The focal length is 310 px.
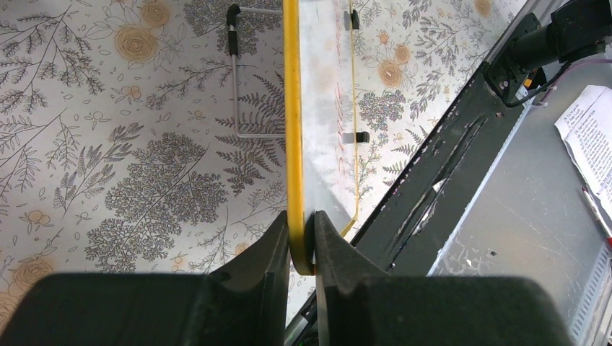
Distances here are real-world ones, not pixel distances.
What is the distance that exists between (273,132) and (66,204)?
0.218m

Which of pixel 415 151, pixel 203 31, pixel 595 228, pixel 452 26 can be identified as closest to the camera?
pixel 203 31

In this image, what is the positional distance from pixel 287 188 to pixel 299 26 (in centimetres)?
6.6

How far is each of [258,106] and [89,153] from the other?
178 mm

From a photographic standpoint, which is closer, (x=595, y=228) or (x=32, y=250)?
(x=32, y=250)

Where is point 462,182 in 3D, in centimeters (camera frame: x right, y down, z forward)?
(24.6, 1.1, 48.8)

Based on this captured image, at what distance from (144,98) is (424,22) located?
423 millimetres

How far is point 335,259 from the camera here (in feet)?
0.280

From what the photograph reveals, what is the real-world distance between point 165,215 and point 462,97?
47.3 cm

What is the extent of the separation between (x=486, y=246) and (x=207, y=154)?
450 mm

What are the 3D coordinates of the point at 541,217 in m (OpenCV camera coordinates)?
(0.426, 0.076, 0.558)

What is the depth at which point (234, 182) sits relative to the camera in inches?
13.74

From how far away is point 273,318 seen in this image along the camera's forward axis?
7.0cm

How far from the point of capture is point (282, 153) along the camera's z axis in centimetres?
37.4

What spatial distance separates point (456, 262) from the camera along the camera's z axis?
1.535 feet

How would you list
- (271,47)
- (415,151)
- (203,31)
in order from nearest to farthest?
(203,31), (271,47), (415,151)

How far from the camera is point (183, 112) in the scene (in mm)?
334

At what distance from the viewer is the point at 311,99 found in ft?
0.454

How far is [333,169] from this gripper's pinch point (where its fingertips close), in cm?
5.0

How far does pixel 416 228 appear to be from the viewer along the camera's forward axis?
0.445 metres

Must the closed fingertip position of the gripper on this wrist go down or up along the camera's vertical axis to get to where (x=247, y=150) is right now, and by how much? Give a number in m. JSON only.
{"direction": "up", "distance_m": 0.049}

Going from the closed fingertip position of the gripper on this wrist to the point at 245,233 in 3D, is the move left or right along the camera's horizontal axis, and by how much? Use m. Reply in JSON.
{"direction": "left", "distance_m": 0.067}

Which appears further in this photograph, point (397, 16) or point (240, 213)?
point (397, 16)

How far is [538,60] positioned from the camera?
1.717 ft

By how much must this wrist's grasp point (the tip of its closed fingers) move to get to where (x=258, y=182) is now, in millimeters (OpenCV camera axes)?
(-54, -12, 211)

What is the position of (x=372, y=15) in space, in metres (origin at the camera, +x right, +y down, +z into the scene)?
(0.095, -0.232, 0.446)

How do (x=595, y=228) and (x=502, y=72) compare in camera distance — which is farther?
(x=595, y=228)
